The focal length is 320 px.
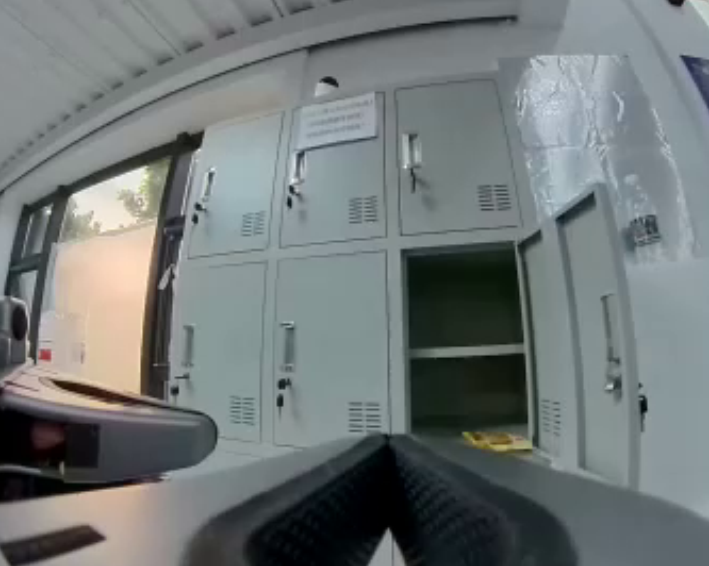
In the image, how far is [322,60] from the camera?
1.459 m

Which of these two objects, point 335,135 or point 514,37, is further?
point 514,37

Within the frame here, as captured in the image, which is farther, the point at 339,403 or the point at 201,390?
the point at 201,390

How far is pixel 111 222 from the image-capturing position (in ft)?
6.784

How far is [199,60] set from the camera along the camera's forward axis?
5.138 feet

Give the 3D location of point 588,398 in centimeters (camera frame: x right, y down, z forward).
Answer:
(33.7, 17.6, 38.5)

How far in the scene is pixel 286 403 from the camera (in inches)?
26.48

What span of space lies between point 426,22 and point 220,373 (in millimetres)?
1736

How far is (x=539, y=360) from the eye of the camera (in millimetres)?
529

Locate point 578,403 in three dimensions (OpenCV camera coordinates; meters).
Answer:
(0.327, 0.185, 0.398)

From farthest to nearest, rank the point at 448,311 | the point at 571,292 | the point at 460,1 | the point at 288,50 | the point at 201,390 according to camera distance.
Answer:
the point at 288,50, the point at 460,1, the point at 448,311, the point at 201,390, the point at 571,292

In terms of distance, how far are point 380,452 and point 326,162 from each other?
0.757 metres

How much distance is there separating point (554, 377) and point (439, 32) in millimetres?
1651

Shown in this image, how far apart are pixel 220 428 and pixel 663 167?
1.276 metres

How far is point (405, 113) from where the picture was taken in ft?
2.402

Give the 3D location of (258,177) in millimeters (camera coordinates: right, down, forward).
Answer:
(-255, -274, 816)

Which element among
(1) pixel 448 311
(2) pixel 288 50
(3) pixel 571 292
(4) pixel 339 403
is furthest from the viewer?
(2) pixel 288 50

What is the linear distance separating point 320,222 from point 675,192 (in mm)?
905

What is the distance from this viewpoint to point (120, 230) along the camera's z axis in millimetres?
1975

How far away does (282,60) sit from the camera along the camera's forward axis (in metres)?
1.496

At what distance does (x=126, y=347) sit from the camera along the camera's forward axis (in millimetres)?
1753

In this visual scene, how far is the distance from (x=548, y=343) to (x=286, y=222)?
619mm

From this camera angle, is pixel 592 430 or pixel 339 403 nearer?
pixel 592 430
